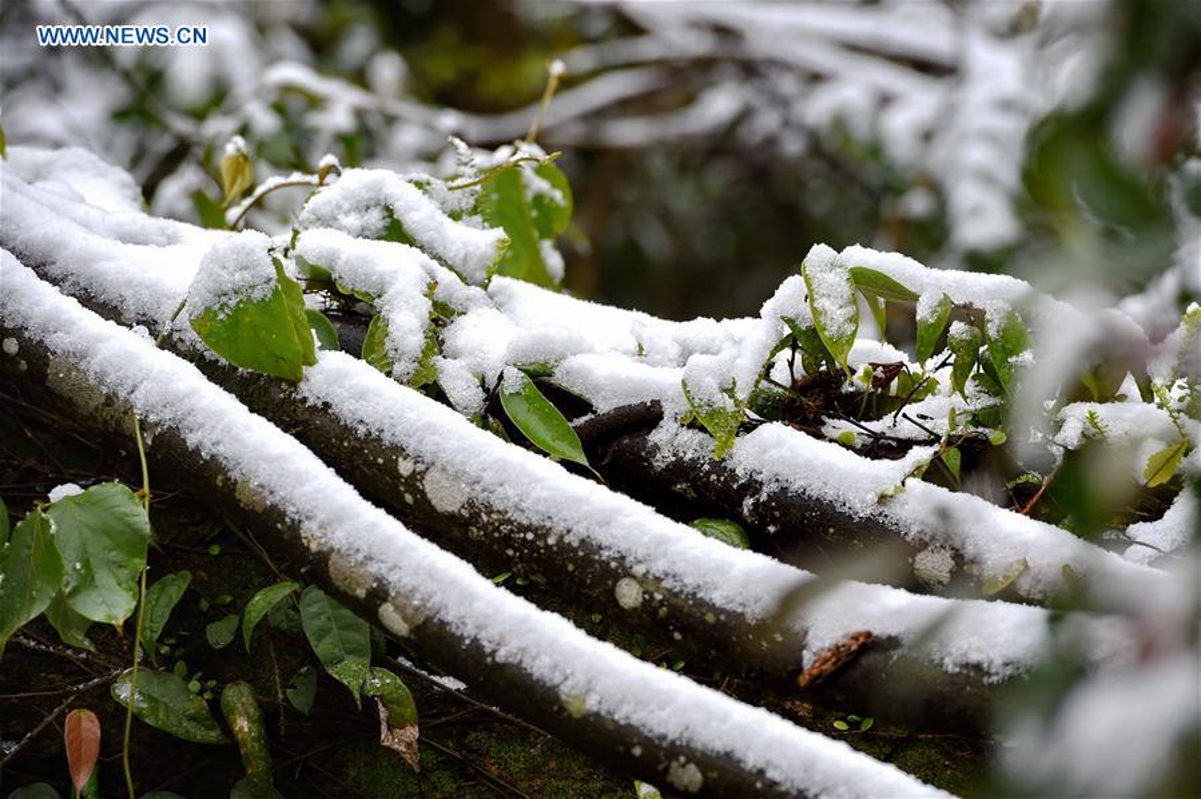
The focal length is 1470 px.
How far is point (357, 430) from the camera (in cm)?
70.0
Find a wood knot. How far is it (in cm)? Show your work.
Position in the image: (834, 659)
Edge pixels: (798, 684), (870, 632)
Size in the image = √((870 - 798)² + (684 - 632)²) = 89 px
Physical size ≈ 3.6 cm
Depth = focal length × physical size / size in the image = 1470 × 3.6 / 89 = 59.5 cm
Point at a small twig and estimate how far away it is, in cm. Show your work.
Position in the image: (468, 698)
Edge pixels: (392, 662), (549, 736)
Size in the image = √((549 - 392)² + (736 - 662)²) = 174 px
Physical size ≈ 8.5 cm
Depth = focal length × physical size / size in the image = 1470 × 8.5 / 174 = 71.8 cm
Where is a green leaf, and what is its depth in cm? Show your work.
Position in the image: (102, 549)
Edge pixels: (98, 485), (107, 623)
Size in the image = √((107 - 98)² + (623 - 485)²) = 138 px
Physical size ≈ 6.1 cm
Depth = focal length × physical size / size in the image = 1470 × 6.1 / 138 = 65.0 cm
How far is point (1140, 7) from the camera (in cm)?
38.9
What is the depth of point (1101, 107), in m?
0.39
